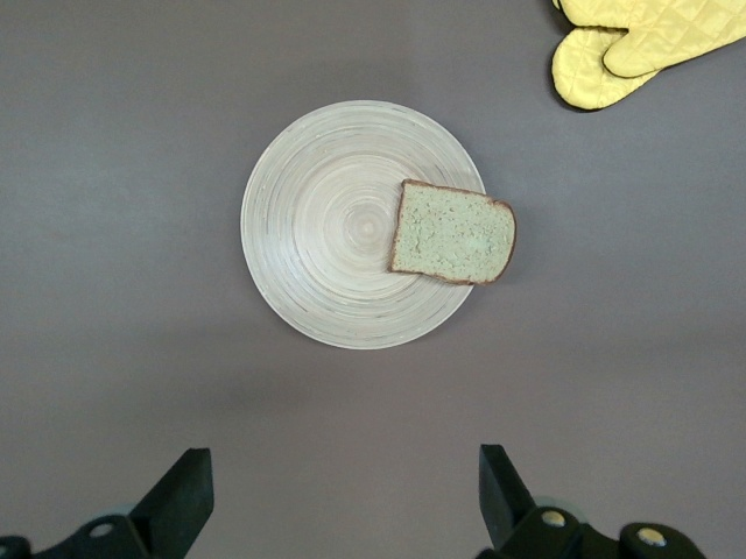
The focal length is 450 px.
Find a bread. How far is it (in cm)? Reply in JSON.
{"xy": [455, 235], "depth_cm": 53.7}
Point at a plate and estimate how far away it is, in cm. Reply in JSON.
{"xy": [322, 195], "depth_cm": 56.8}
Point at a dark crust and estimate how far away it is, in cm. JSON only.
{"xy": [408, 181], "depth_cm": 54.9}
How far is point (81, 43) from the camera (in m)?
0.56
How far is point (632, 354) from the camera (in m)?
0.59
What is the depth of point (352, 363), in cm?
60.5
